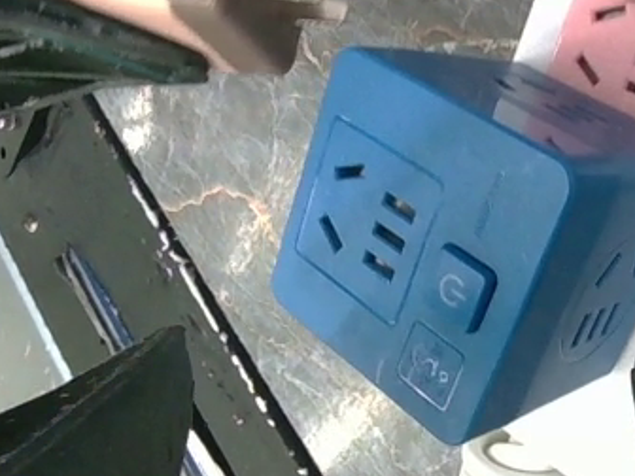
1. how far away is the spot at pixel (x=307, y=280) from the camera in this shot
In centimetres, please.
Estimated at 17.2 cm.
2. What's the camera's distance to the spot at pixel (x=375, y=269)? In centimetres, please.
The camera is 15.9 cm from the spot at pixel (x=375, y=269).
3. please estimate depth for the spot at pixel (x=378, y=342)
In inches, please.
Estimated at 6.3 in.
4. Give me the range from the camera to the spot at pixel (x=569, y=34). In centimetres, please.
That's 18.8 cm.
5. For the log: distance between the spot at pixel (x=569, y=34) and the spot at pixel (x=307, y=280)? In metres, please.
I get 0.085 m.
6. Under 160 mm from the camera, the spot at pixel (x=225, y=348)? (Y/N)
N
